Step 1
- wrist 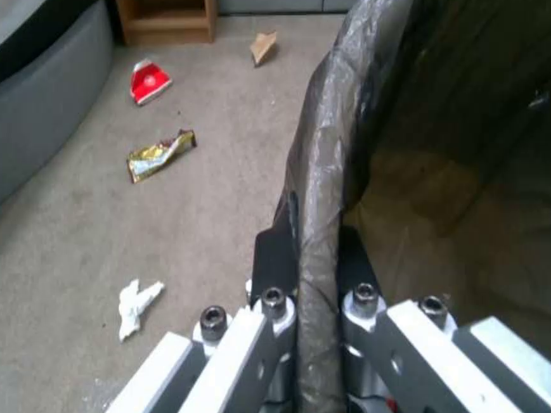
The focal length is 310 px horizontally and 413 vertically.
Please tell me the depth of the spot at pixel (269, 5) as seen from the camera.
approximately 1733 mm
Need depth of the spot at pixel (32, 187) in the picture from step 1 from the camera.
approximately 817 mm
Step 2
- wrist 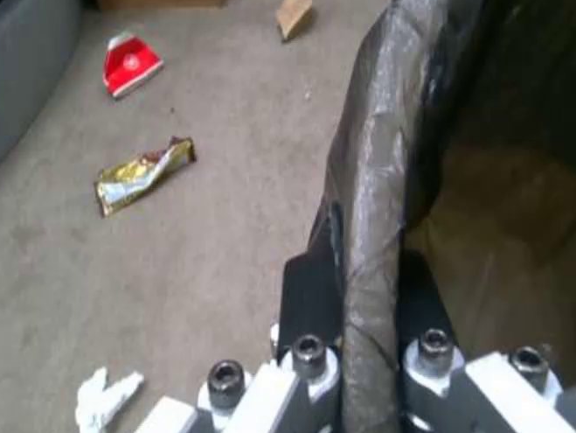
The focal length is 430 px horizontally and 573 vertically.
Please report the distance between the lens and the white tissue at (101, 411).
approximately 555 mm
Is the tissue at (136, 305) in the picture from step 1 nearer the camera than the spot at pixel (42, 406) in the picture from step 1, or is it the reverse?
the spot at pixel (42, 406) in the picture from step 1
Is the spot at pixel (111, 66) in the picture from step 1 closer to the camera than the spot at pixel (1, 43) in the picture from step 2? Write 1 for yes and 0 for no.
0
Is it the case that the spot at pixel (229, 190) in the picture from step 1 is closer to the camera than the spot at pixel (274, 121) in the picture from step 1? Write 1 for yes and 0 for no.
1
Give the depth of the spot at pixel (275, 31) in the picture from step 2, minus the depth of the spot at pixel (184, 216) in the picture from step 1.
571 mm
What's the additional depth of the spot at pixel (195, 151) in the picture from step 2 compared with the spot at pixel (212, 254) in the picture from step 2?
approximately 203 mm
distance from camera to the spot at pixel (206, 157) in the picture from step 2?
approximately 923 mm
